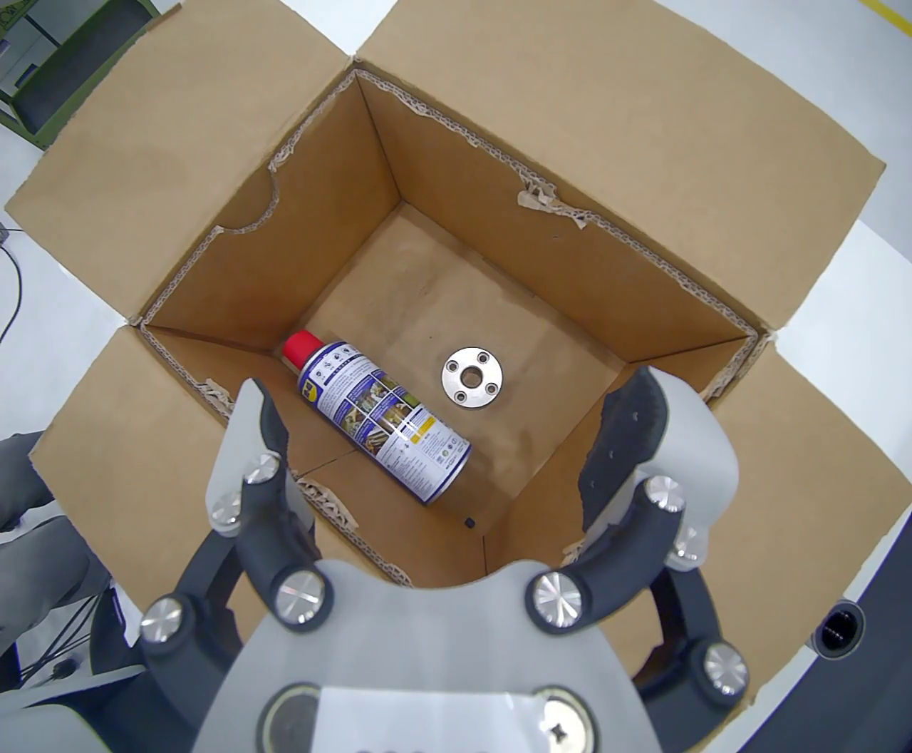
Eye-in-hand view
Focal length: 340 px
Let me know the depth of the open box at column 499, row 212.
The open box at column 499, row 212 sits 253 mm from the camera.
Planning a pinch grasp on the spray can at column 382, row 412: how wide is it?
The real width of the spray can at column 382, row 412 is roughly 59 mm.
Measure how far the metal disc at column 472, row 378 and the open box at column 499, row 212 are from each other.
Between the metal disc at column 472, row 378 and the open box at column 499, row 212, the distance is 149 mm.
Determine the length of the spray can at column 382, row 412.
The true length of the spray can at column 382, row 412, not its pixel size, is 191 mm.
